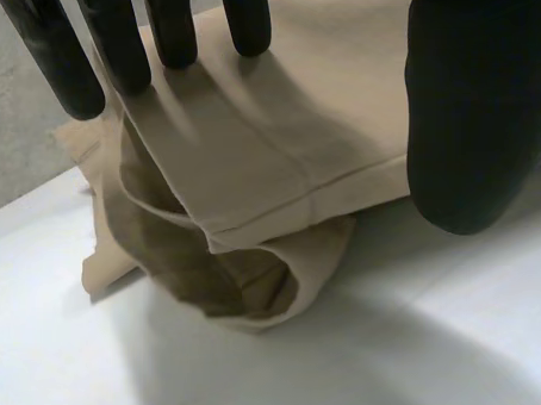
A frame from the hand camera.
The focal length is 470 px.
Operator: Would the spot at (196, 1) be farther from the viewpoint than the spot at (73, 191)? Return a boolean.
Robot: True
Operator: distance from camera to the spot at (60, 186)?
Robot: 55.1 cm.
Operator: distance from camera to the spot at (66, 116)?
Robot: 59.0 cm.
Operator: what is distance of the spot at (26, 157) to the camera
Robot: 58.1 cm.
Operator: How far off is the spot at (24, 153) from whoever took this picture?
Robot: 57.8 cm.
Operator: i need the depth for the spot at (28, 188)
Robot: 58.9 cm.
